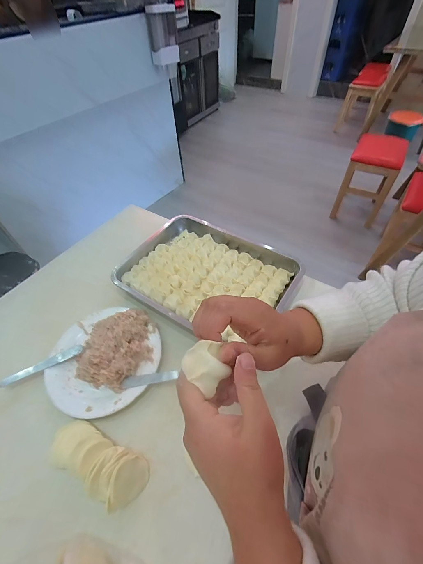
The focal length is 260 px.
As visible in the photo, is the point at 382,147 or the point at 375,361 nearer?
the point at 375,361

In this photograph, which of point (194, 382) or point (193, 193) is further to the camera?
point (193, 193)

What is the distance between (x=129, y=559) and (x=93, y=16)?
6.237ft

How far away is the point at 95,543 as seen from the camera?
0.351 m

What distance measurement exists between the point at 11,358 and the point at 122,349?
26.3cm

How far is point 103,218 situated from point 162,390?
160.8 centimetres

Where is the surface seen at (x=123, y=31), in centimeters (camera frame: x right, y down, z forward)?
(-43.4, -123.5, 125.7)

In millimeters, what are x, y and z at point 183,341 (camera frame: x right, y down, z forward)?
(-60, 129, 556)

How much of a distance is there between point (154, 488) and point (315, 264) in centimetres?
144.4

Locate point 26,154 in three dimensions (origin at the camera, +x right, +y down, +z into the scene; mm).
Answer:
(-968, -671, 1339)

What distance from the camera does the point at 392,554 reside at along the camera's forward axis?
0.146 metres

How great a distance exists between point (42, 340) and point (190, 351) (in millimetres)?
512

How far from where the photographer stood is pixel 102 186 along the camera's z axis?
5.638 feet

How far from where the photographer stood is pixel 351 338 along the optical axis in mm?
298

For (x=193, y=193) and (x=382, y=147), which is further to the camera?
(x=193, y=193)

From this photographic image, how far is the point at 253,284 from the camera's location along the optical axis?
23.33 inches

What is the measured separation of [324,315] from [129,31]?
1.696 metres

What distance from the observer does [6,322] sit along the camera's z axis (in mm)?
603

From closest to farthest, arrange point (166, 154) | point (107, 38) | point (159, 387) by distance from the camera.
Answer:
1. point (159, 387)
2. point (107, 38)
3. point (166, 154)

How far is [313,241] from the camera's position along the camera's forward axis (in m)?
1.686

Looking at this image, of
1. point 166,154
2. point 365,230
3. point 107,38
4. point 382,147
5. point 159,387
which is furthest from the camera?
point 166,154

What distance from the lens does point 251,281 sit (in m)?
0.609

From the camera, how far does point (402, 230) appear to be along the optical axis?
1280 mm
